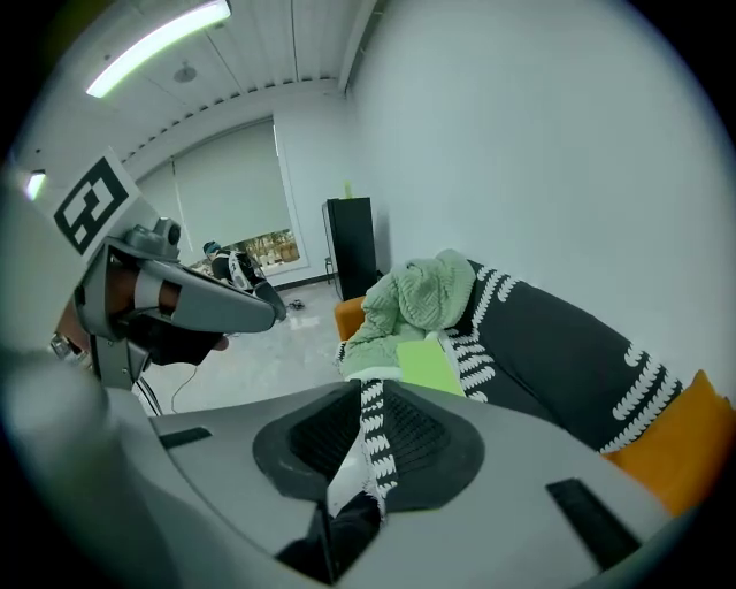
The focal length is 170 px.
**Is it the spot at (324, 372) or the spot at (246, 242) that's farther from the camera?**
The spot at (246, 242)

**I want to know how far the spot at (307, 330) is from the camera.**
157 centimetres

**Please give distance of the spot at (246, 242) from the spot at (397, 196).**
240 centimetres

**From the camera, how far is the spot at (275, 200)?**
217 centimetres

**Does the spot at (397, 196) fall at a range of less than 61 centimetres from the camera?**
Nope

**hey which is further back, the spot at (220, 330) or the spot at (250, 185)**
The spot at (250, 185)

